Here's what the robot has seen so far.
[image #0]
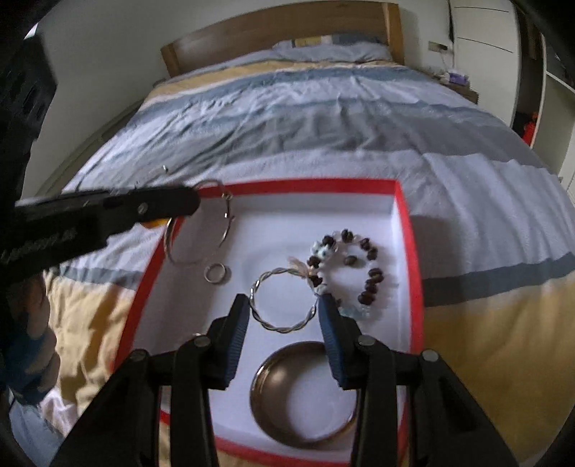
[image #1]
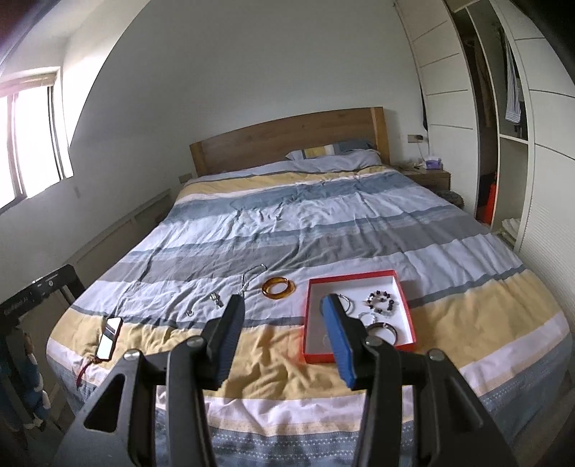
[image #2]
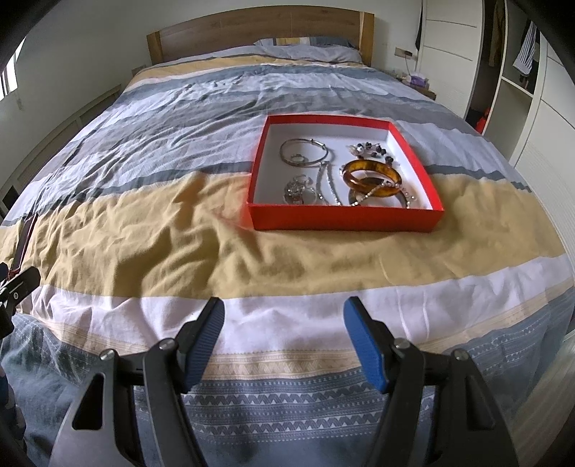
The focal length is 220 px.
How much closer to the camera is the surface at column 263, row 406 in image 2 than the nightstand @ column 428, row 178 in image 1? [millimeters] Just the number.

1405

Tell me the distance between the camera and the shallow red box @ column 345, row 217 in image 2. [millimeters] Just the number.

200

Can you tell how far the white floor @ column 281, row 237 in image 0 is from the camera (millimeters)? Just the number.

199

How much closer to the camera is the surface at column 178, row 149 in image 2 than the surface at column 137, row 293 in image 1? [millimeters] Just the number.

311

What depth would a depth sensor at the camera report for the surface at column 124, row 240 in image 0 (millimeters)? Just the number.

251

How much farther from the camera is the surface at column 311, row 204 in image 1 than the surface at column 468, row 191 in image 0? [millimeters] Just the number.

882

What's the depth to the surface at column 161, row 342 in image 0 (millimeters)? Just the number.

159

